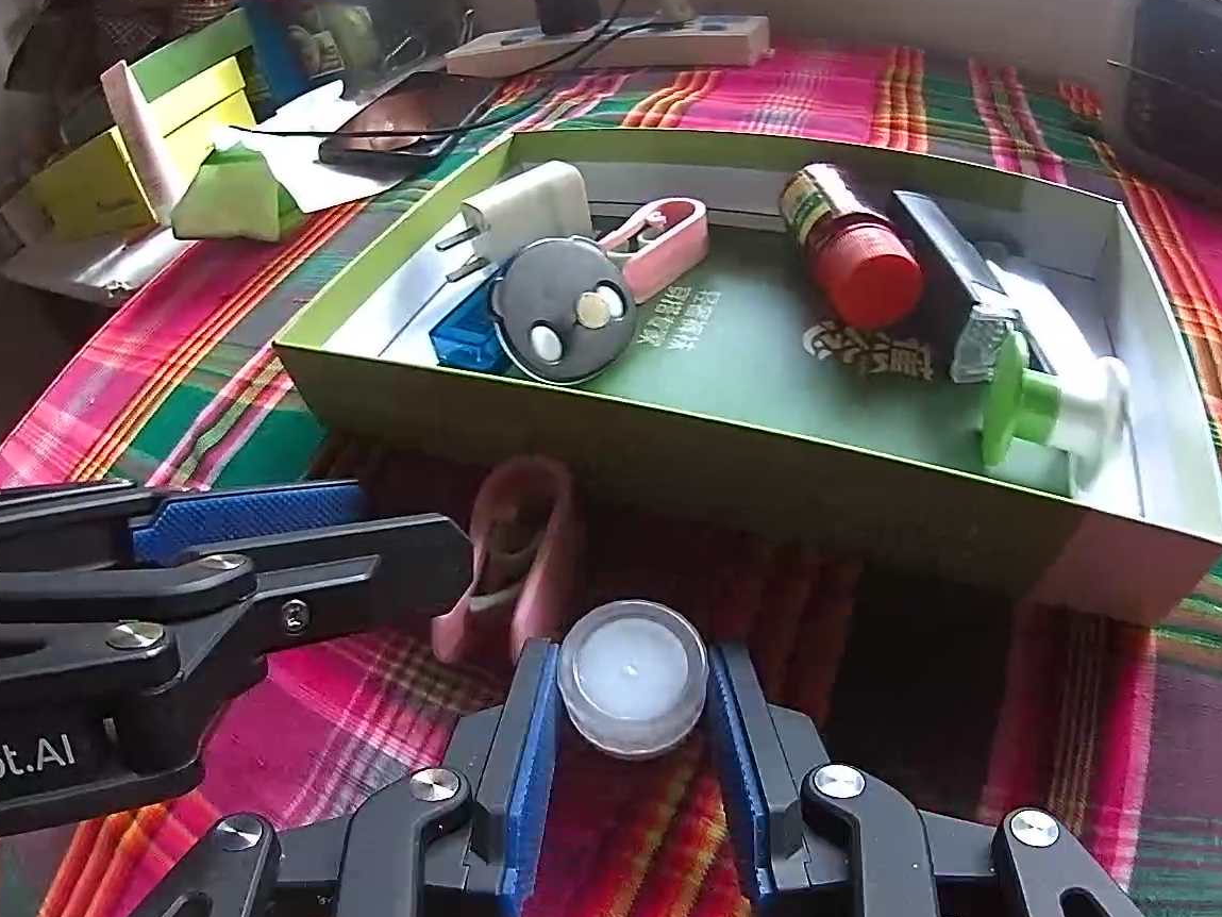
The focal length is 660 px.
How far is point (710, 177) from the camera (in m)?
0.226
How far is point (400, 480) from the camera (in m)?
0.175
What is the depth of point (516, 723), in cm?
9.1
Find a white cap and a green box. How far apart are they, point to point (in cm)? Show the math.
White cap: at (633, 666), depth: about 10.6 cm
Green box: at (870, 469), depth: about 11.4 cm
Gap in the image plane: about 5.5 cm
Depth gap = 11.4 - 10.6 = 0.8 cm
Straight-line distance = sqrt(gap in the image plane^2 + depth gap^2) = sqrt(5.5^2 + 0.8^2) = 5.6 cm
